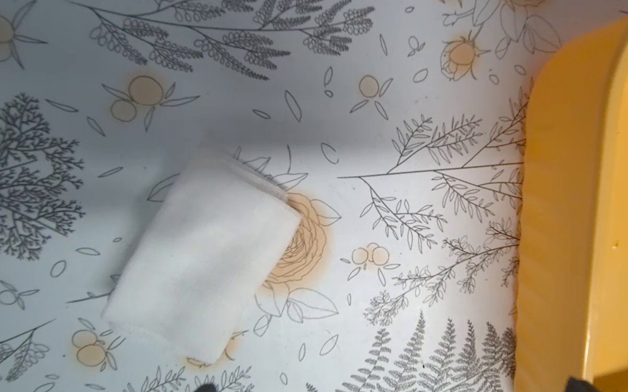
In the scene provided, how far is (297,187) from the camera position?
0.167 meters

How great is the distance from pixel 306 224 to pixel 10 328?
12.2 centimetres

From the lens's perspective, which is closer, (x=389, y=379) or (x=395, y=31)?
(x=395, y=31)

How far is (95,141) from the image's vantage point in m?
0.159

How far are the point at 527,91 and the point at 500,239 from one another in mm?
76

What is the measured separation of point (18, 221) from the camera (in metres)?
0.162

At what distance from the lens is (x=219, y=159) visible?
0.531ft

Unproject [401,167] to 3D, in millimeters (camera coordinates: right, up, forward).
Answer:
(44, 13, 168)

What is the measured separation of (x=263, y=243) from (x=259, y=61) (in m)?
0.073

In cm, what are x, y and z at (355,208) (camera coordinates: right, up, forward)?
(2.1, -0.6, 17.0)

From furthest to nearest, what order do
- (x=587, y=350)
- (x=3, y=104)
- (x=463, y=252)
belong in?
(x=463, y=252) → (x=3, y=104) → (x=587, y=350)

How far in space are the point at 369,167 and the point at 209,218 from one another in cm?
7.3

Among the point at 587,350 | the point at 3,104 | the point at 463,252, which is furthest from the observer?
the point at 463,252

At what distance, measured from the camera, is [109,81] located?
0.155 m

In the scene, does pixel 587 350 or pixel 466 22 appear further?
pixel 466 22

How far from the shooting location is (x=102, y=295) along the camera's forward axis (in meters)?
0.170

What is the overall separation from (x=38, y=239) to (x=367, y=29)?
155 millimetres

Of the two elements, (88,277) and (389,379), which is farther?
(389,379)

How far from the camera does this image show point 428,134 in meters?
0.166

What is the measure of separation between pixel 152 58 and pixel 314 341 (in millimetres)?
137

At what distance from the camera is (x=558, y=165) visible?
0.133 meters

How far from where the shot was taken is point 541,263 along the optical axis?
0.151 m

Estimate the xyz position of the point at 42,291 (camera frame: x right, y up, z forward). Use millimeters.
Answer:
(-105, -36, 168)
